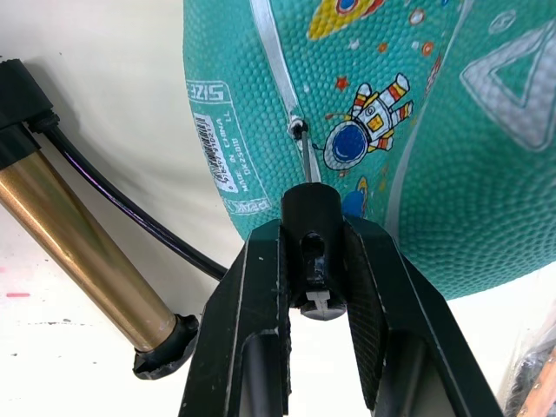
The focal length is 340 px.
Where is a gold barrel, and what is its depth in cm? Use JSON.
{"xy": [36, 195], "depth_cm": 16.1}
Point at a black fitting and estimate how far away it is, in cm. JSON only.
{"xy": [155, 364], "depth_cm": 20.6}
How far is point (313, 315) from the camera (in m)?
0.091
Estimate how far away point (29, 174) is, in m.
0.158
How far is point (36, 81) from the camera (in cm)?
16.6
